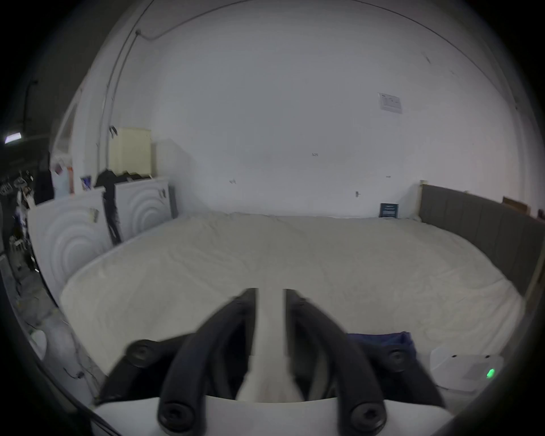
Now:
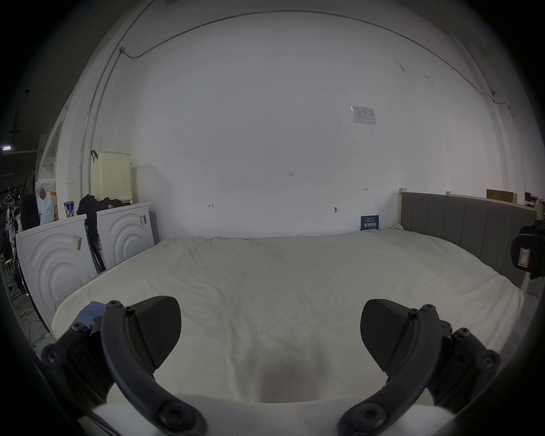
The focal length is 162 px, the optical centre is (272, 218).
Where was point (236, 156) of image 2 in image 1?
[260, 133]
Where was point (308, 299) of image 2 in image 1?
[332, 275]
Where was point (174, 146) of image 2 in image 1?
[196, 122]
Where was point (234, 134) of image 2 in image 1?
[259, 111]
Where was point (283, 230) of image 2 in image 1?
[304, 209]
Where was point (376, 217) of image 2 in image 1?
[396, 206]
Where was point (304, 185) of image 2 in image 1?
[327, 166]
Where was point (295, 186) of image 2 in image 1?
[319, 167]
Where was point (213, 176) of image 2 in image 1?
[236, 152]
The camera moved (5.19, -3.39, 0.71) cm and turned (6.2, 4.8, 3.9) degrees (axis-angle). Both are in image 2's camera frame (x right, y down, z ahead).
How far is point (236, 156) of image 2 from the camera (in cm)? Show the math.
In image 1: (260, 133)
Lens distortion: too large to triangulate
Depth by eye ≈ 116.4 cm
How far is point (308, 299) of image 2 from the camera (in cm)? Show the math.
In image 1: (332, 275)
Lens distortion: too large to triangulate
Depth by eye ≈ 45.5 cm
